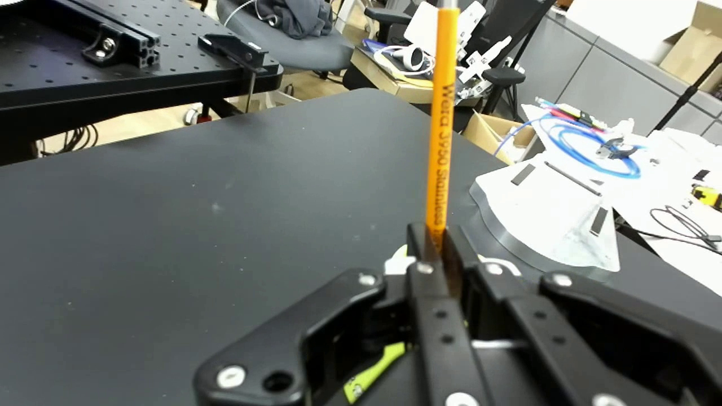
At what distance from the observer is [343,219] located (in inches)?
15.96

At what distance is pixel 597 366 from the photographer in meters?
0.08

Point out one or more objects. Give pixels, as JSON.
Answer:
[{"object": "cup", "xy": [372, 369]}]

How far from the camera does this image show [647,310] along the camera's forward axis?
0.11 m

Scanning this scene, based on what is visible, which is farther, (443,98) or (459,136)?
(459,136)

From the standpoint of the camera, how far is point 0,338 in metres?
0.23

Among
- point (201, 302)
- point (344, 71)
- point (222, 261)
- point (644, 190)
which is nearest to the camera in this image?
point (201, 302)

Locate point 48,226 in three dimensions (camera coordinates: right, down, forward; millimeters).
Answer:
(-222, 15, 292)

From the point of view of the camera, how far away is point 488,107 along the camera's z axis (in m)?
1.68

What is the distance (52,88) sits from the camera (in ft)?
1.19

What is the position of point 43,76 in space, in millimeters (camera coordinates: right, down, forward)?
(-286, -115, 371)

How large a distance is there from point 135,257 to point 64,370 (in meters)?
0.09

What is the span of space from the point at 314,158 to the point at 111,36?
0.24 m

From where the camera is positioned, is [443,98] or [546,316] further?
[443,98]

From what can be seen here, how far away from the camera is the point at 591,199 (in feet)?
1.94

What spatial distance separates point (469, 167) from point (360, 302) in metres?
0.51

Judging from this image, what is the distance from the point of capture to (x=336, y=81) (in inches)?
95.02

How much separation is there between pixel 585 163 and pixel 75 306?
2.846ft
